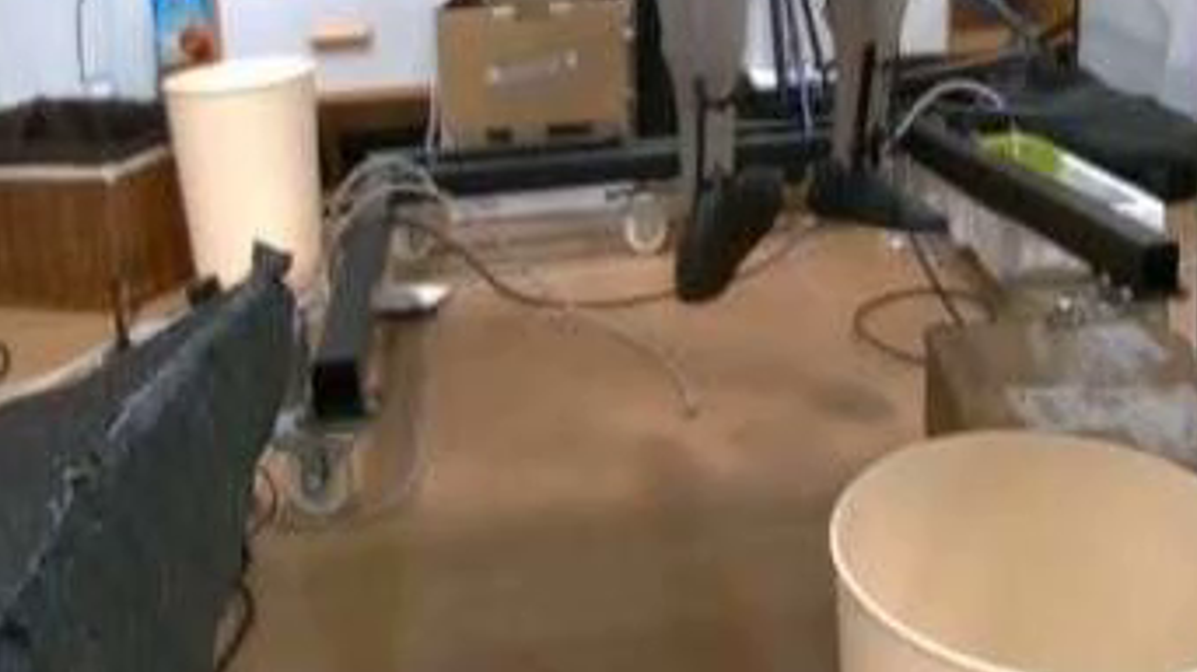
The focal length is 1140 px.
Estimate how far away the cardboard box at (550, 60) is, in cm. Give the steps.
Physical span: about 34.8 cm
Endpoints: (440, 68), (629, 56)
Apparent span = sqrt((629 - 440)^2 + (68 - 56)^2) = 189 px
Distance = focal length * physical span / apparent span = 1140 * 34.8 / 189 = 209.9 cm
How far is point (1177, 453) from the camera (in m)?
0.771
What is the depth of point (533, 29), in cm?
208.3
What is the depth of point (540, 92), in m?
2.115
